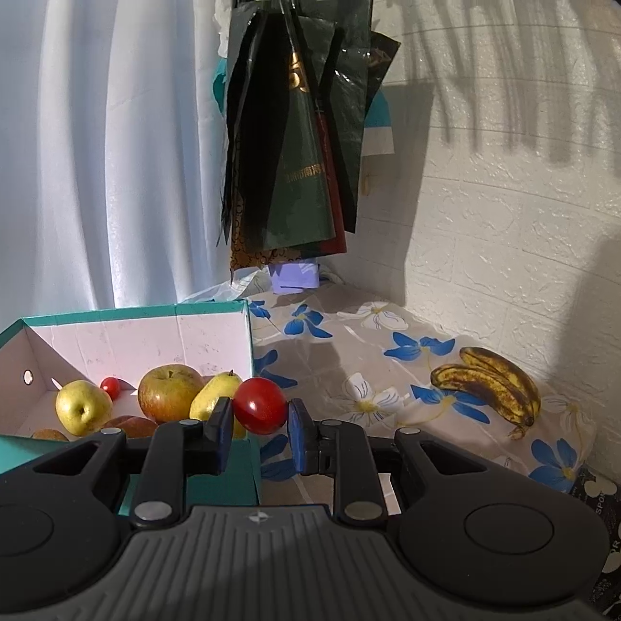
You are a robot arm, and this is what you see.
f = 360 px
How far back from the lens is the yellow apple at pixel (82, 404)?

0.317 meters

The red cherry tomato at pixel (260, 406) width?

0.021 meters

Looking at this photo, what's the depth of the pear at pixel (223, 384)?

0.303 meters

